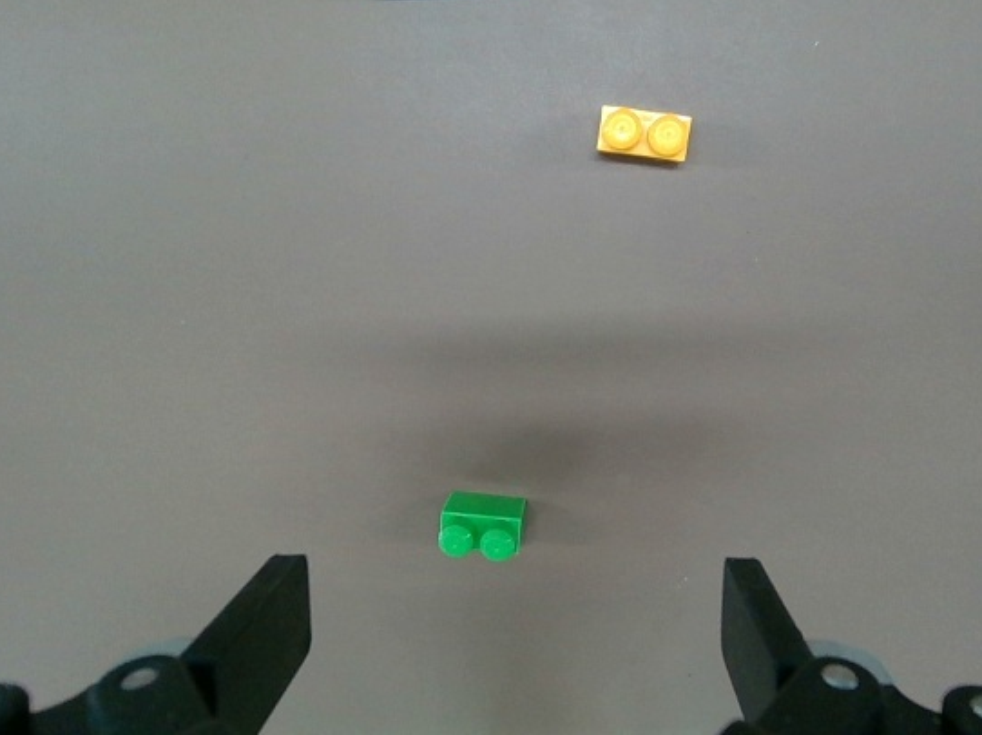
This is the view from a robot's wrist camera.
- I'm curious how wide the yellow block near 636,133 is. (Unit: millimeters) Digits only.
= 31
